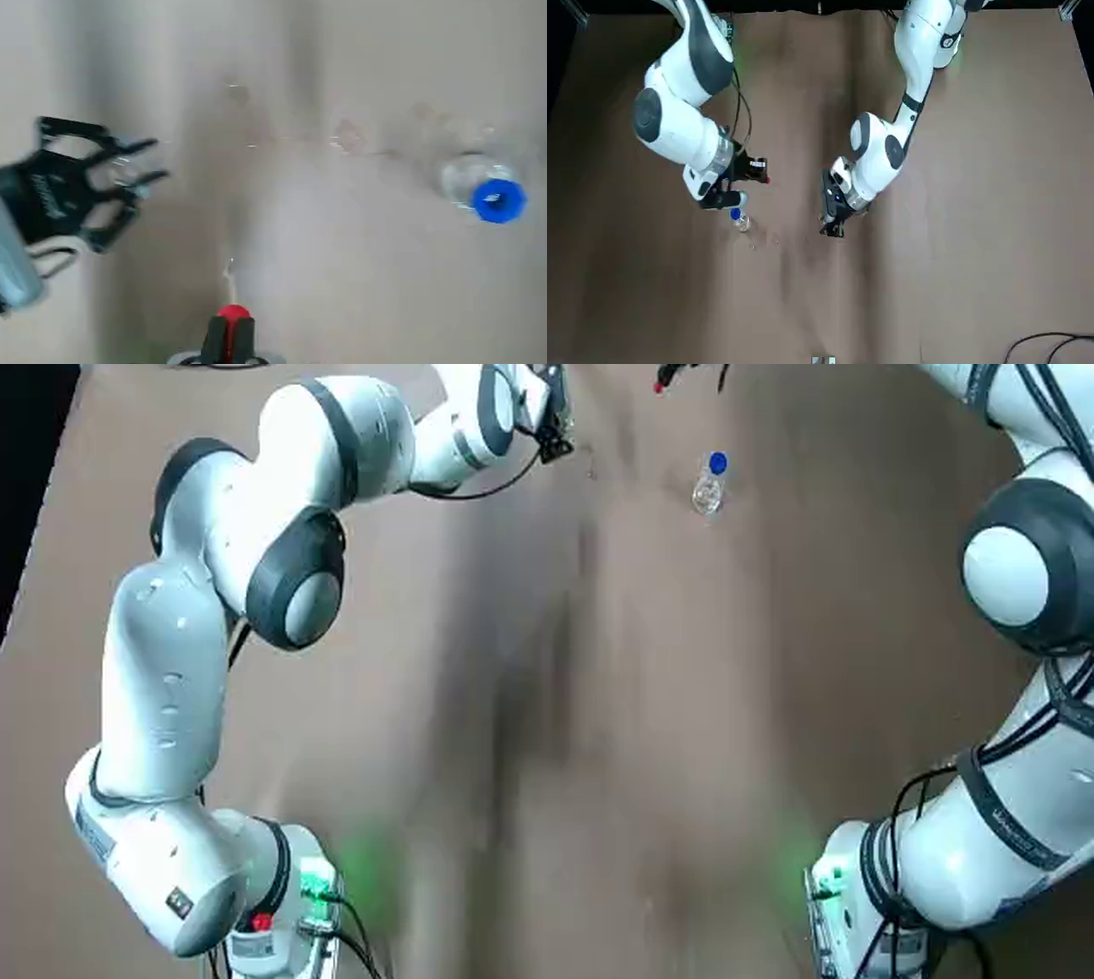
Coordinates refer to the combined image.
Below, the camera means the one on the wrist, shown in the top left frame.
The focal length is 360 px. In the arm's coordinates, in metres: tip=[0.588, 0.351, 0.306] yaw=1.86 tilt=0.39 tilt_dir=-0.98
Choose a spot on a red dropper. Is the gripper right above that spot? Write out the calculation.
Red dropper: pixel (231, 313)
Where the gripper would land: (337, 199)
Error right in the image: about -0.001 m
Error up in the image: about 0.010 m (measured in the arm's xy plane; from this camera angle, the point appears below the landing spot)
Image right, in the arm's axes = (cos(yaw), sin(yaw)) = (cos(1.86), sin(1.86)) = (-0.285, 0.958)
Image up, in the arm's axes = (-sin(yaw), cos(yaw)) = (-0.958, -0.285)
Move = error right * image right + error up * image up = -0.001 * (-0.285, 0.958) + 0.010 * (-0.958, -0.285) = (-0.009, -0.004) m
Target = tip + move = (0.588, 0.351) + (-0.009, -0.004) = (0.579, 0.347) m
Distance to move = sqrt((-0.009)^2 + (-0.004)^2) = 0.010 m
Lined up (within 0.02 m)? 0.010 < 0.02, so yes
